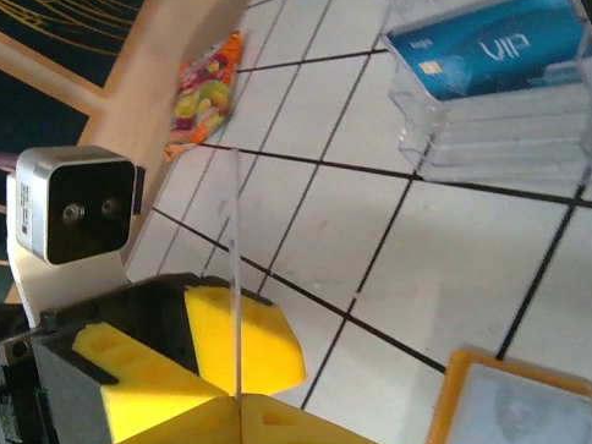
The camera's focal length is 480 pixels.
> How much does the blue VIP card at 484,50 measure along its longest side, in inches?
3.4 in
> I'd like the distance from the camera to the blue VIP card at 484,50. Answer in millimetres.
230 mm
